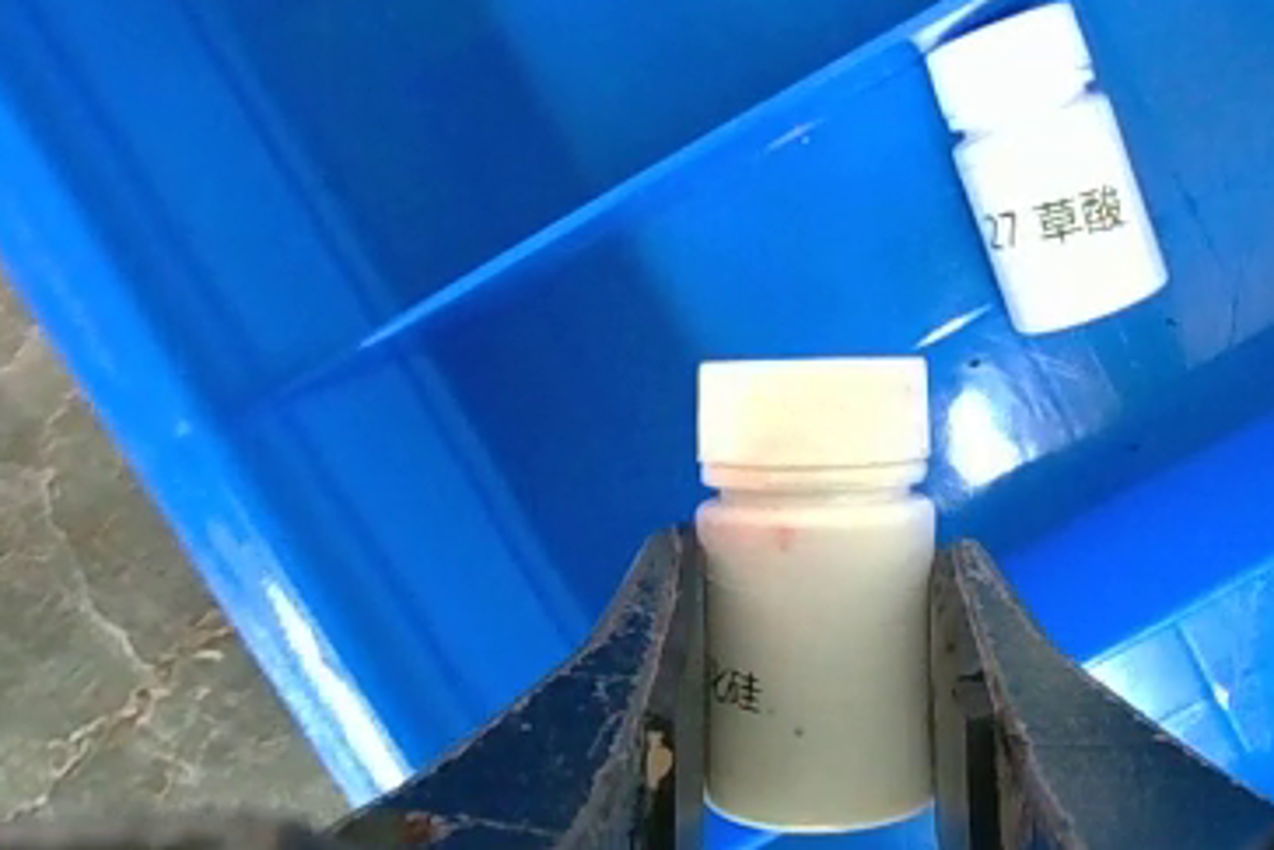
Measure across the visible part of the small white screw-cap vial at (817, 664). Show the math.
Actual size ≈ 4.5 cm
Opposite edges: (817, 362), (817, 834)
Size in pixels = 834 − 362 = 472 px
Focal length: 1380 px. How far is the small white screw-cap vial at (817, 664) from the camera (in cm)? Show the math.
Distance from the camera = focal length × actual size ÷ size in pixels = 1380 × 4.5 ÷ 472 = 13.2 cm
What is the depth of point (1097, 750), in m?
0.090
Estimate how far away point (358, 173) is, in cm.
22.2
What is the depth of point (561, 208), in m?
0.224
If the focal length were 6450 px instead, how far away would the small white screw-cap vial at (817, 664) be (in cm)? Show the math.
Distance from the camera = focal length × actual size ÷ size in pixels = 6450 × 4.5 ÷ 472 = 61.5 cm
